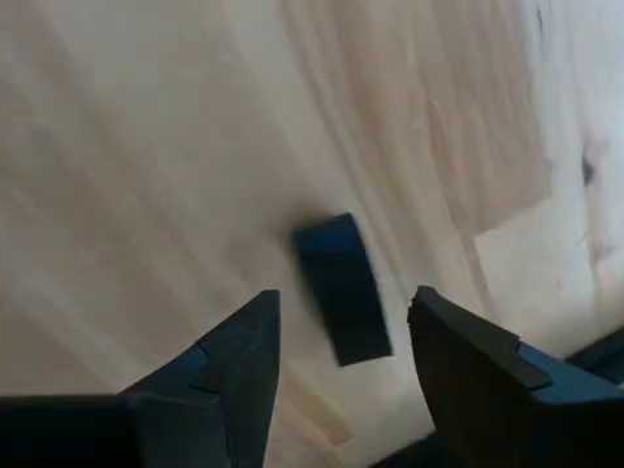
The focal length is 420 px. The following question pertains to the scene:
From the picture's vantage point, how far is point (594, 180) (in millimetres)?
153

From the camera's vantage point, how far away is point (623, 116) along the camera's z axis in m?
0.144

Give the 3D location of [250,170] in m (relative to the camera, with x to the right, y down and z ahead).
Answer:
(-0.017, -0.018, 0.120)

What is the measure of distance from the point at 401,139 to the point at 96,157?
0.085 metres

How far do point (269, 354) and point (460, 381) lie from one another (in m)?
0.037

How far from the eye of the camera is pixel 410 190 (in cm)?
13.5

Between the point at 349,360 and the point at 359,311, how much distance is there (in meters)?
0.020

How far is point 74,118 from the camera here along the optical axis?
10.3cm

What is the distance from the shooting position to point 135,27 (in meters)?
0.098

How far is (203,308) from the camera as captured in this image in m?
0.134

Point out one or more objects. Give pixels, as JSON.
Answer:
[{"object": "black rubber band", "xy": [341, 265]}]

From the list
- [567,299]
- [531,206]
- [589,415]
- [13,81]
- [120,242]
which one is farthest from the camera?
[567,299]

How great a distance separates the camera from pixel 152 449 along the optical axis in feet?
0.124

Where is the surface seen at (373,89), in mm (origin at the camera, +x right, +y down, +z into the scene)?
(17, -41, 119)

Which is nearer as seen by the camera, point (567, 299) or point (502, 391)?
point (502, 391)

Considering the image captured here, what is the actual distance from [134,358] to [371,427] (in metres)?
0.102

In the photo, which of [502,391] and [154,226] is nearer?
[502,391]

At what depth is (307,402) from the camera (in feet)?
0.534
